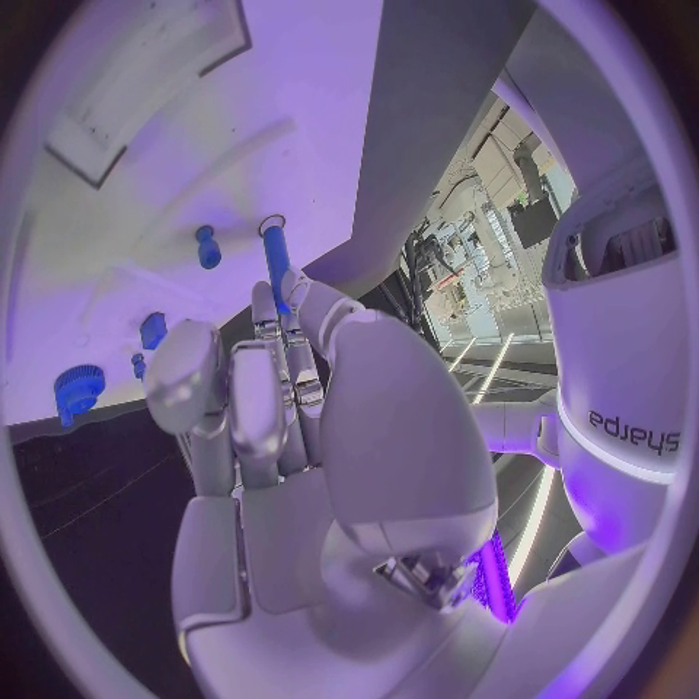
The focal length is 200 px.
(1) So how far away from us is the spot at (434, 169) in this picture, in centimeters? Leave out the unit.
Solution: 19.3
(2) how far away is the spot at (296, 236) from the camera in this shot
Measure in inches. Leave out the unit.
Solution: 6.8
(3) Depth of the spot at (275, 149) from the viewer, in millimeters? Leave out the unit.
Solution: 86
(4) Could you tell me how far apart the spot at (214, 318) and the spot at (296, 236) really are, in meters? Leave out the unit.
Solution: 0.125
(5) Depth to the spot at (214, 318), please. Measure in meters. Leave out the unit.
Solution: 0.203
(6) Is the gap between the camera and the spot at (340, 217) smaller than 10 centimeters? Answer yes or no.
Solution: no
